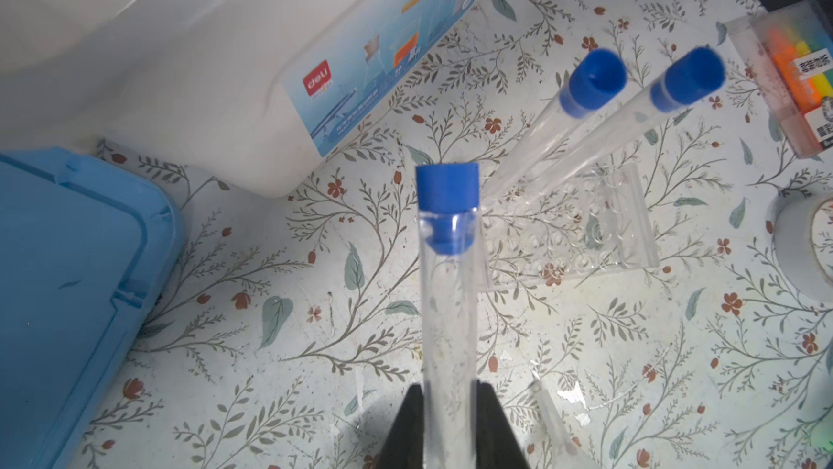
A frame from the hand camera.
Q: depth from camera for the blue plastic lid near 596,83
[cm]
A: 10.4 cm
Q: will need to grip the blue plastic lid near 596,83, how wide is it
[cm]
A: 1.5 cm
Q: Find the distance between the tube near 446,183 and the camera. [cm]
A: 7.3 cm
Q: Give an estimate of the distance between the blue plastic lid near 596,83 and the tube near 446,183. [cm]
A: 6.6 cm
